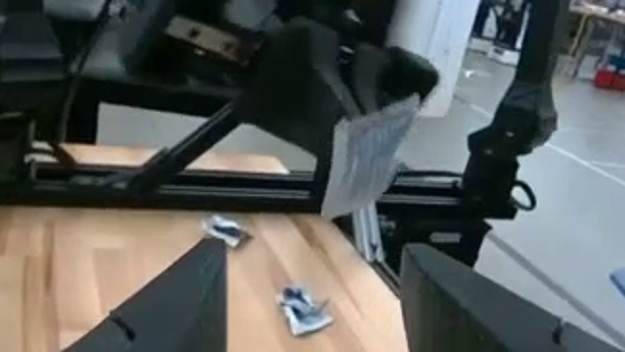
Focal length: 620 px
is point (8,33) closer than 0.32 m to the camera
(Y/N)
N
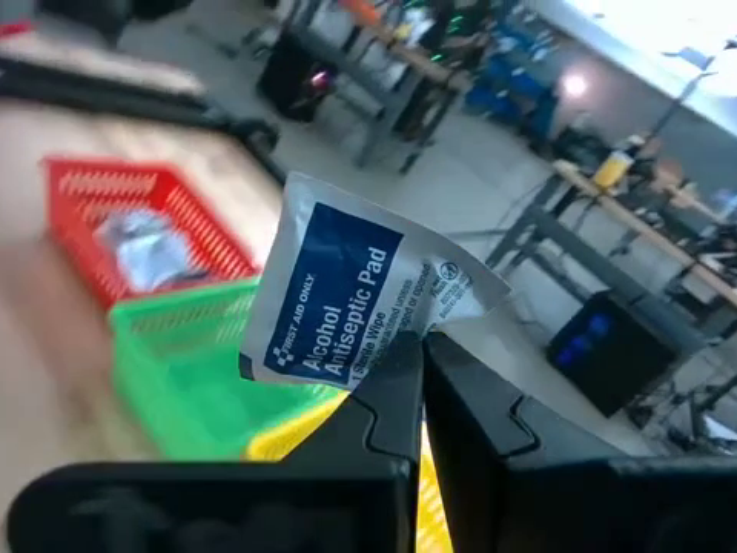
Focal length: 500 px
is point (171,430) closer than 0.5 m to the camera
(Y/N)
Y
